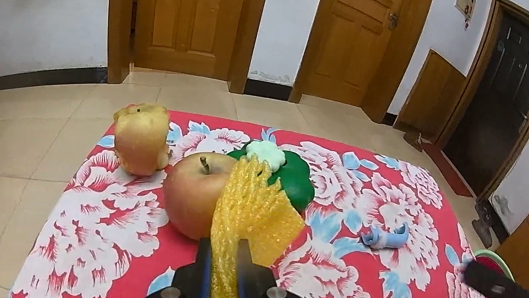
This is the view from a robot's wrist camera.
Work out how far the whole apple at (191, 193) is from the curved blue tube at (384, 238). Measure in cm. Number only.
19.2
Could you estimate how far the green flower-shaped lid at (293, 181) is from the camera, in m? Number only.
0.234
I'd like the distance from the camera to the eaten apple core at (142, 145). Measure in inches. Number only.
8.0
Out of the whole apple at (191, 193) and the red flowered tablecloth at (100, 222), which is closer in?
whole apple
